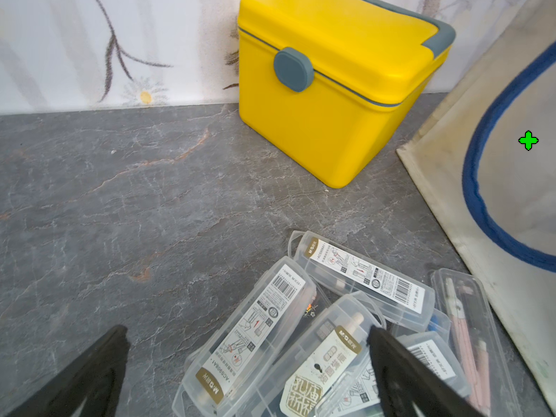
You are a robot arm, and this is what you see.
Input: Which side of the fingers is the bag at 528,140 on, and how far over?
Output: In the left-right direction, the bag at 528,140 is displaced from the claw by 238 mm right.
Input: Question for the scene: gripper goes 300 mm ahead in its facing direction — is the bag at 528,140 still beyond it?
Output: no
